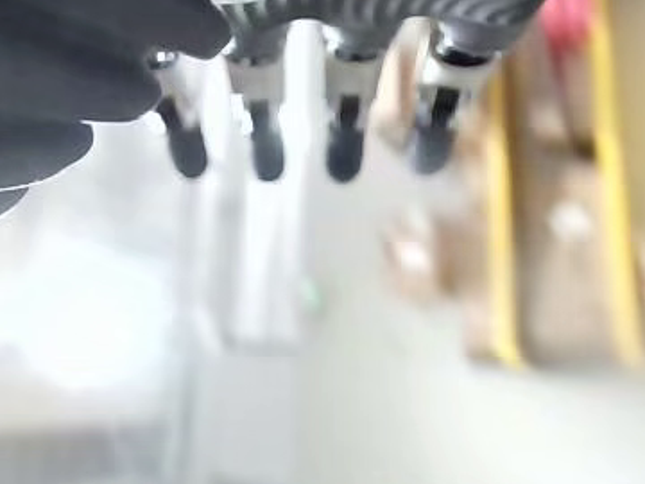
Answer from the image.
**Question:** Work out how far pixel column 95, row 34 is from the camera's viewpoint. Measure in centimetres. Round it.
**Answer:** 7 cm.

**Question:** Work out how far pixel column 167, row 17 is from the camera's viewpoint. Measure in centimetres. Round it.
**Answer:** 8 cm.

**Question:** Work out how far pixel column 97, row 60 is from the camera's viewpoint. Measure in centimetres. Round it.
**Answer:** 8 cm.

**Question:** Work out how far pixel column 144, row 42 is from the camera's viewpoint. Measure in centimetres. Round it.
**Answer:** 8 cm.

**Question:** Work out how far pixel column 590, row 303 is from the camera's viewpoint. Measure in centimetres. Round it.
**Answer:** 142 cm.

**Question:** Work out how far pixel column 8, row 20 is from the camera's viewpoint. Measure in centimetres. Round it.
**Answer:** 6 cm.

